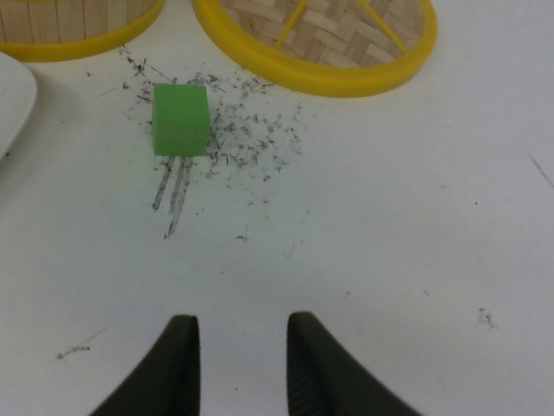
Judging by the image, how wide do you think the cube is? 37 millimetres
Give the depth of the cube relative to the camera. 332 millimetres
